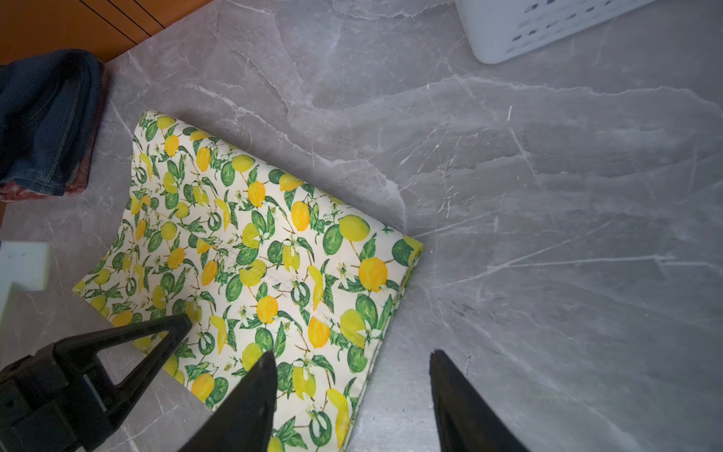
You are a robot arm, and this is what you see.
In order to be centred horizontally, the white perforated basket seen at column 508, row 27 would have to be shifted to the left.
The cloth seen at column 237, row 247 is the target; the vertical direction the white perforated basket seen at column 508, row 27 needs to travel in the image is down.
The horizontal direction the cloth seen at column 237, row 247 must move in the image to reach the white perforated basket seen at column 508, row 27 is right.
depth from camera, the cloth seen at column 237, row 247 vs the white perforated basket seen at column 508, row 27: farther
